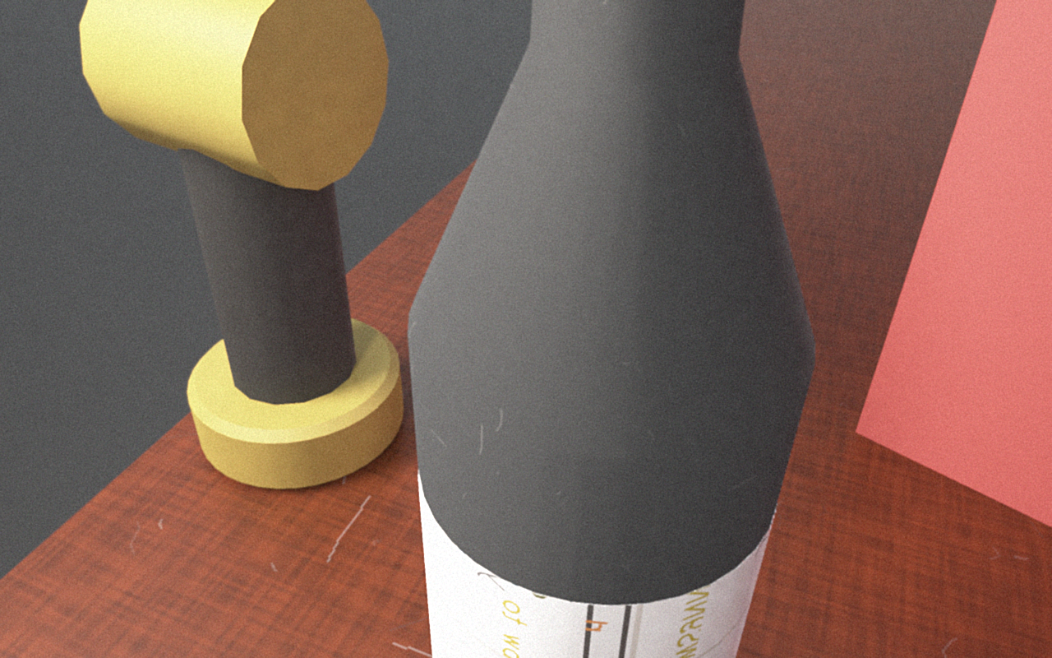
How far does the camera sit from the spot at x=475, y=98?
The spot at x=475, y=98 appears at a camera distance of 3106 millimeters.
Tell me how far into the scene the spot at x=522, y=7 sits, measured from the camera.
The spot at x=522, y=7 sits 4144 millimeters from the camera.
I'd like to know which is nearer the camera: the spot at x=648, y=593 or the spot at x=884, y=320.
Out of the spot at x=648, y=593 and the spot at x=884, y=320, closest to the camera is the spot at x=648, y=593.
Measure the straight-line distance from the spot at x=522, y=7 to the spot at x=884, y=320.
The real-world distance between the spot at x=522, y=7 and the spot at x=884, y=320 is approximately 3989 millimeters.
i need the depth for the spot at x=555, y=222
The spot at x=555, y=222 lies at roughly 123 millimeters from the camera.
